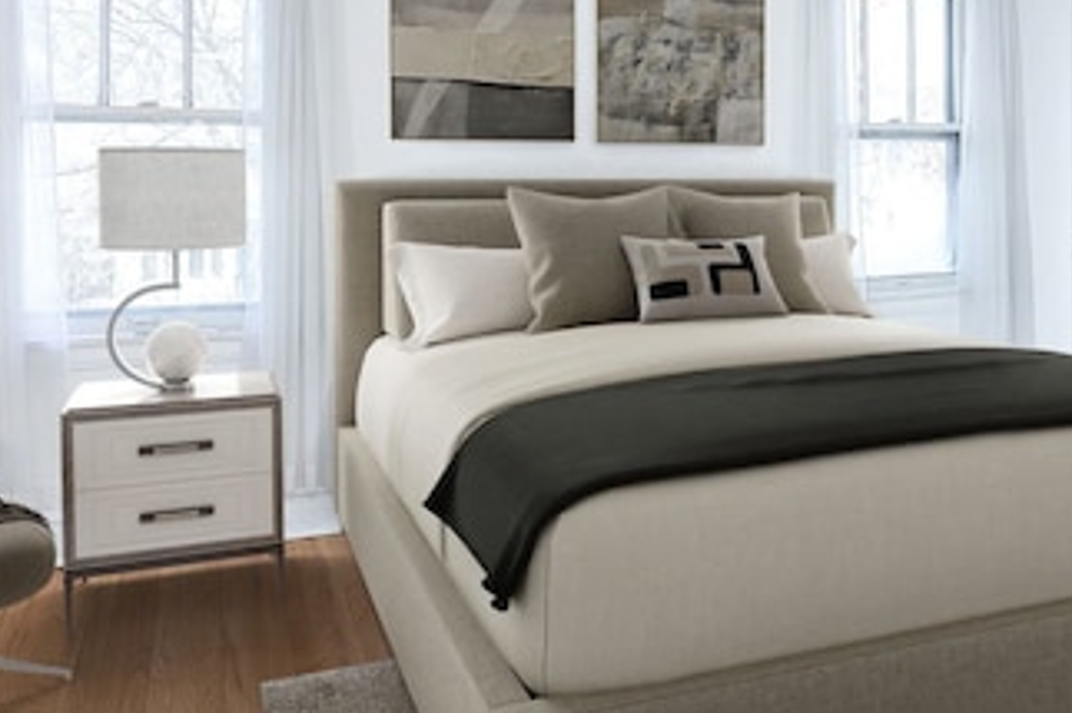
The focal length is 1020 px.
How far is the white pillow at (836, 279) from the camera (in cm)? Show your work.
Edge pixels: (825, 234), (843, 315)
True span ≈ 30.6 cm
Span in the image = √((843 − 825)² + (315 − 234)²) = 83 px
Distance = focal length × true span ÷ span in the image = 1020 × 30.6 ÷ 83 = 376.0 cm
